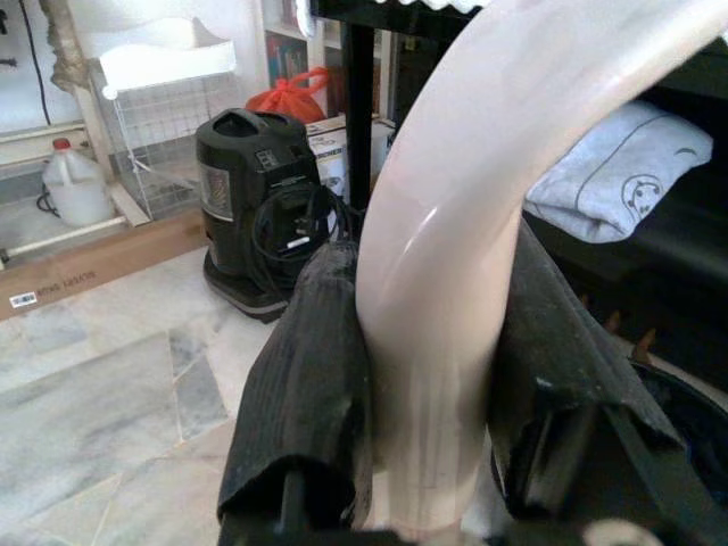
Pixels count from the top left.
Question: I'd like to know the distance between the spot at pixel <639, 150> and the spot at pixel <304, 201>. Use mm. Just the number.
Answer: 570

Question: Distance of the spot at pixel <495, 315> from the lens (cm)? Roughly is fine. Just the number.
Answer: 6

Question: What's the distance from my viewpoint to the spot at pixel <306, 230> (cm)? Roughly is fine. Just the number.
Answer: 91

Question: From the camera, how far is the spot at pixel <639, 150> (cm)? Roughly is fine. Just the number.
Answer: 60

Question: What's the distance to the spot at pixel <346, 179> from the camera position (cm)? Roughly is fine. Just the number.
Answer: 127

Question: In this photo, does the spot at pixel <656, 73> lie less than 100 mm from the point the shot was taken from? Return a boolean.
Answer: true

